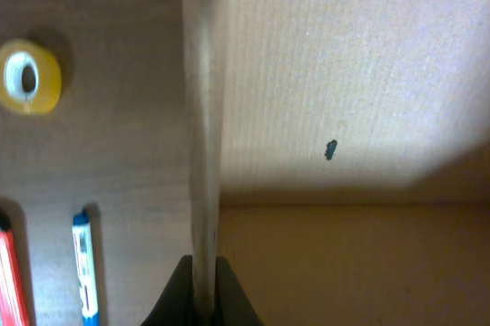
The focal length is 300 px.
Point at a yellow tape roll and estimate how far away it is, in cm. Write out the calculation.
Location: (21, 57)
Edge pixels: (26, 41), (26, 113)
Span in the image = 113 - 41 = 72 px
Actual span: about 5.9 cm
Depth = focal length * actual span / span in the image = 300 * 5.9 / 72 = 24.6 cm
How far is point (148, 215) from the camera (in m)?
0.276
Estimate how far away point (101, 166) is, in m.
0.271
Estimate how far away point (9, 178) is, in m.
0.279
